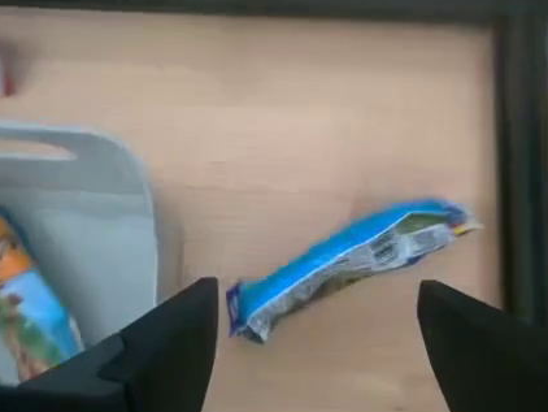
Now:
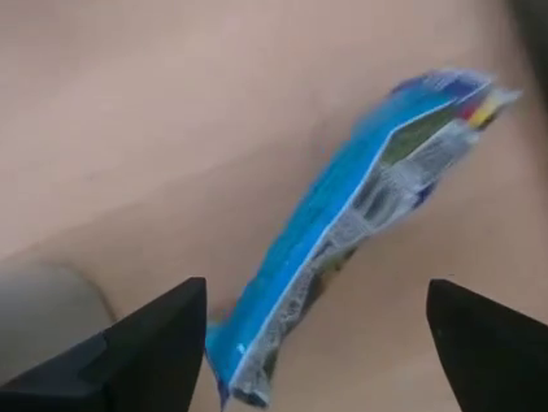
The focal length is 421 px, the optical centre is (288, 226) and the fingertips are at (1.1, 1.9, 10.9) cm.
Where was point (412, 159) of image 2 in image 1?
[413, 235]
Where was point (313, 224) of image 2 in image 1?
[343, 242]
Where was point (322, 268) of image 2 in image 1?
[332, 278]
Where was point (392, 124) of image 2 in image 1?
[411, 209]
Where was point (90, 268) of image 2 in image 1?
[188, 217]
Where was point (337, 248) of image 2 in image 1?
[349, 267]
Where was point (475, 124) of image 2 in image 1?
[456, 232]
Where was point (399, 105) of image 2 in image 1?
[417, 203]
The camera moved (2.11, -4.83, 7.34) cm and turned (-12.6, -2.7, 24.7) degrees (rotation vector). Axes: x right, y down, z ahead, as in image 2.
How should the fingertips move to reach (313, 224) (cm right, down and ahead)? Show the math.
Same point in image 1: (343, 242)
Lens distortion: small
Corrected for the turn = (343, 242) rotated by (12.6, 2.7, -24.7) degrees = (346, 121)
Shift in y = 121 - 224 = -103 px
Pixels from centre = 121 - 226 = -105 px
Depth = (focal length * move down - pixels from centre * move ahead) / shift = (421 * (-4.83) - (-105) * 7.34) / (-103) = (-2033.43 - (-770.7)) / (-103) = -1262.73 / (-103) = 12.3 cm
Right of the camera = (x - centre x) * depth / focal length = (313 - 288) * 12.3 / 421 = 0.7 cm
Down from the camera = (y - centre y) * depth / focal length = (224 - 226) * 12.3 / 421 = -0.1 cm
Offset = (right, down, depth) - fingertips = (0.7, -0.1, 12.3) - (1.1, 1.9, 10.9) = (-0.4, -2.0, 1.4) cm
Is that point where the fingertips would close? no
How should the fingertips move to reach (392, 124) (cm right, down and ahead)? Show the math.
Same point in image 1: (411, 209)
Lens distortion: small
Corrected for the turn = (411, 209) rotated by (12.6, 2.7, -24.7) degrees = (399, 57)
Shift in y = 57 - 124 = -67 px
Pixels from centre = 57 - 226 = -169 px
Depth = (focal length * move down - pixels from centre * move ahead) / shift = (421 * (-4.83) - (-169) * 7.34) / (-67) = (-2033.43 - (-1240.46)) / (-67) = -792.97 / (-67) = 11.8 cm
Right of the camera = (x - centre x) * depth / focal length = (392 - 288) * 11.8 / 421 = 2.9 cm
Down from the camera = (y - centre y) * depth / focal length = (124 - 226) * 11.8 / 421 = -2.9 cm
Offset = (right, down, depth) - fingertips = (2.9, -2.9, 11.8) - (1.1, 1.9, 10.9) = (1.8, -4.8, 0.9) cm
Is that point where the fingertips would close? no
